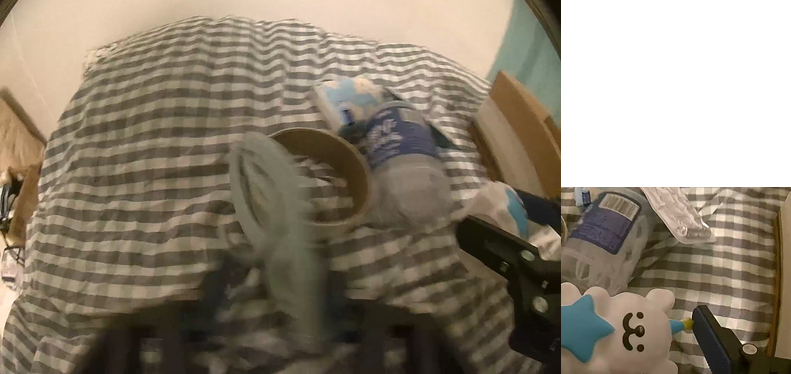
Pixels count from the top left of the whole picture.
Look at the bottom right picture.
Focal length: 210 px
farther target (the blue label at <606, 241>, the blister pack at <670, 205>): blister pack
distance camera to the spot at <584, 242> (centimeters): 12.7
distance from the white bear toy at <616, 338> to the blue label at <606, 241> (centimeters): 6.9
lens-to-white bear toy at <616, 338> distance (centimeters): 9.1
sensor-to-spot at <604, 250> distance (centimeters): 12.9
farther object (the spot at <577, 247> | the spot at <628, 191>): spot at <628, 191>
